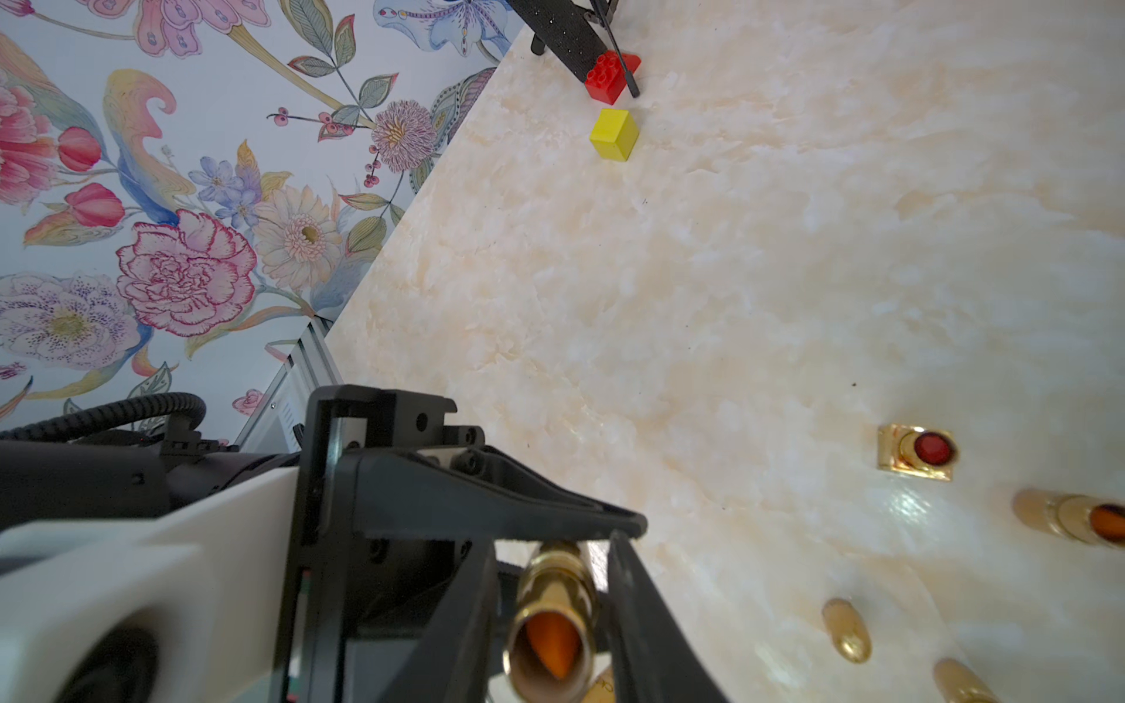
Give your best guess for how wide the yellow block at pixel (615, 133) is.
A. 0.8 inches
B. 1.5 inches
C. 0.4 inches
B
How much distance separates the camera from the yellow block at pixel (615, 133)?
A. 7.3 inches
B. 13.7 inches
B
